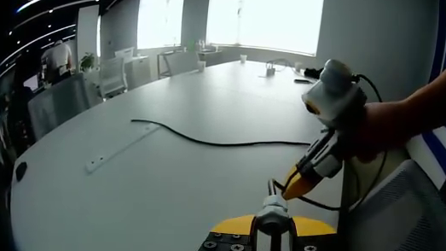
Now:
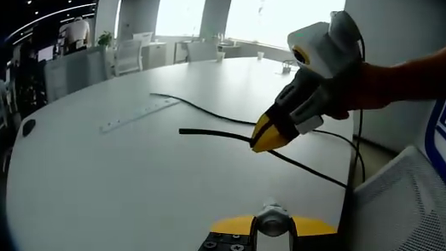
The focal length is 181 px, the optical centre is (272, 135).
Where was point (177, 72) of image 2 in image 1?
[160, 90]
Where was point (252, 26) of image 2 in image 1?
[233, 28]
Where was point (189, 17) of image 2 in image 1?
[168, 28]
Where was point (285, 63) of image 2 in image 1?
[269, 64]
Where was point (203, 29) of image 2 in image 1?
[184, 37]
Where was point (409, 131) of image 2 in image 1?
hidden
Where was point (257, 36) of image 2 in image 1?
[238, 39]
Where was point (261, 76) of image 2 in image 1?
[245, 82]
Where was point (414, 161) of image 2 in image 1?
[410, 174]
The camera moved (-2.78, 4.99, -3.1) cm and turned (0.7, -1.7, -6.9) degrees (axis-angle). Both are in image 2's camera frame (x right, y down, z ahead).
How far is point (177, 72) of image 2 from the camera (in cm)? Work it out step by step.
Same point in image 1: (160, 90)
Lens distortion: too large to triangulate
Depth by eye ≈ 91.5 cm
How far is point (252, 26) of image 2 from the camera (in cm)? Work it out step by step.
Same point in image 1: (233, 28)
Lens distortion: too large to triangulate
Depth by eye ≈ 257.2 cm
